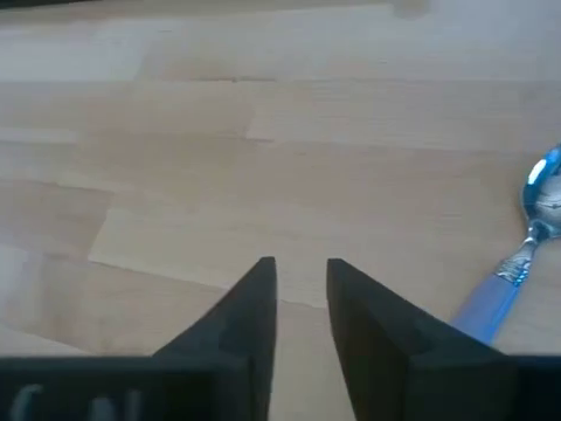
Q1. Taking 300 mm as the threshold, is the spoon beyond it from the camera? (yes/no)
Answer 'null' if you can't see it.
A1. no

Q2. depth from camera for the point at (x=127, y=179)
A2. 246 mm

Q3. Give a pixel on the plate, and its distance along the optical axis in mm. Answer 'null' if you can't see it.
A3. null

